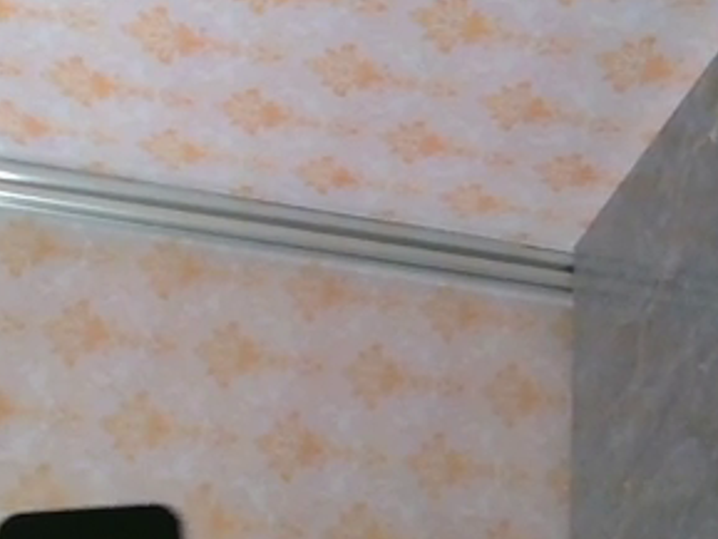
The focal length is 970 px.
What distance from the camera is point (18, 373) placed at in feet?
2.65

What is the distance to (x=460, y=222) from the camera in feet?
2.82

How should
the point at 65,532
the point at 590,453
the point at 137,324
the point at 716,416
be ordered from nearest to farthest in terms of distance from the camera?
the point at 65,532 → the point at 716,416 → the point at 590,453 → the point at 137,324

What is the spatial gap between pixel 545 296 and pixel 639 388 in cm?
26.9

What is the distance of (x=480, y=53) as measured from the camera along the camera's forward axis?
2.140ft

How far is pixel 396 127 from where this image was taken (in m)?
0.75

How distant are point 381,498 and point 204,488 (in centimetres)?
14.2

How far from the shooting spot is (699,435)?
52.8cm

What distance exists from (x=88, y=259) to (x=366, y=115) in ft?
0.94

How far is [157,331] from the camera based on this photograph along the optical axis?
33.01 inches

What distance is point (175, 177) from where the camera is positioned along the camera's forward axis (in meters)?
0.85

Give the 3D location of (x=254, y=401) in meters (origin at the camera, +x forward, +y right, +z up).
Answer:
(0.823, -0.085, -0.110)

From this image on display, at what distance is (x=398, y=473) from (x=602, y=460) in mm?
196

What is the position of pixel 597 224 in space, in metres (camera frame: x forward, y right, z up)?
(0.779, 0.195, 0.037)

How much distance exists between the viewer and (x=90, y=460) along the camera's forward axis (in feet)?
2.58

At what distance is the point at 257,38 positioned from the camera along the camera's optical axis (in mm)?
674

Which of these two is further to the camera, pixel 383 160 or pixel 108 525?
pixel 383 160

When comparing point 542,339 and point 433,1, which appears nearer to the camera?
point 433,1

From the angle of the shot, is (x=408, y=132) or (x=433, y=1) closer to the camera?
(x=433, y=1)

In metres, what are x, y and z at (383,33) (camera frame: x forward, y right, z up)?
(0.649, 0.018, 0.155)

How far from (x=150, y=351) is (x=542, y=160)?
0.36 meters

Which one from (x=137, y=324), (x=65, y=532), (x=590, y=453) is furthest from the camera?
(x=137, y=324)

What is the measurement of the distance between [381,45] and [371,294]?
27.7 centimetres
